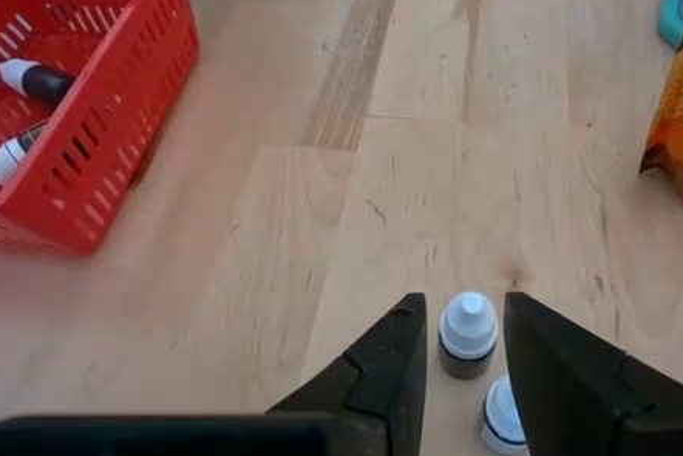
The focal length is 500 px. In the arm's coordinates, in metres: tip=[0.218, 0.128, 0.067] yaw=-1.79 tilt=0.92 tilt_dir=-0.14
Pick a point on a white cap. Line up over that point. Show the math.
White cap: pixel (468, 322)
Where the gripper would land: (468, 381)
Gap right in the image ≈ 0.001 m
Gap up in the image ≈ 0.009 m
Image right, in the arm's axes = (cos(yaw), sin(yaw)) = (cos(-1.79), sin(-1.79)) = (-0.217, -0.976)
Image up, in the arm's axes = (-sin(yaw), cos(yaw)) = (0.976, -0.217)
Move = gap right · image right + gap up · image up = 0.001 · (-0.217, -0.976) + 0.009 · (0.976, -0.217) = (0.009, -0.003) m
New position = tip + move = (0.218, 0.128) + (0.009, -0.003) = (0.227, 0.125) m
Distance to move = √(0.009² + (-0.003)²) = 0.009 m
Lined up to begin with (within 0.02 m)? 0.009 < 0.02, so yes
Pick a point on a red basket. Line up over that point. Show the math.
Red basket: pixel (78, 8)
Where the gripper would land: (468, 381)
Gap right in the image ≈ -0.191 m
Gap up in the image ≈ 0.189 m
Image right, in the arm's axes = (cos(yaw), sin(yaw)) = (cos(-1.79), sin(-1.79)) = (-0.217, -0.976)
Image up, in the arm's axes = (-sin(yaw), cos(yaw)) = (0.976, -0.217)
Move = gap right · image right + gap up · image up = -0.191 · (-0.217, -0.976) + 0.189 · (0.976, -0.217) = (0.226, 0.145) m
New position = tip + move = (0.218, 0.128) + (0.226, 0.145) = (0.444, 0.273) m
Distance to move = √(0.226² + 0.145²) = 0.269 m
Lined up to begin with (within 0.02 m)? 0.269 ≥ 0.02, so no
